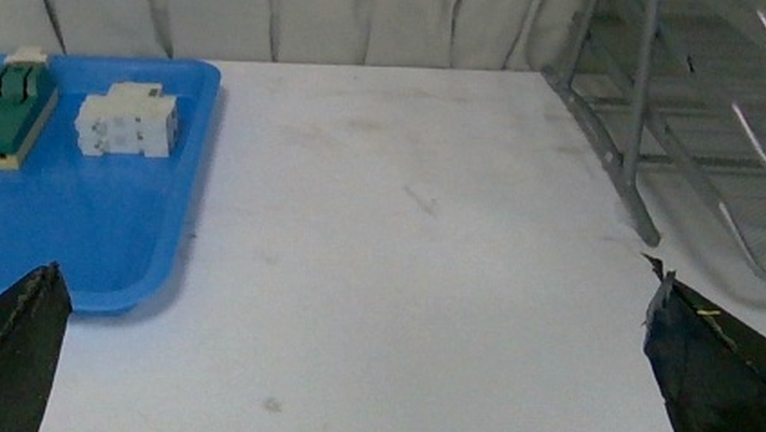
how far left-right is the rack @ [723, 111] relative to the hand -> right 27.2 cm
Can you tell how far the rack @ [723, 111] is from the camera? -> approx. 45.6 cm
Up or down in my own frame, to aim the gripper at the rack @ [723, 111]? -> down
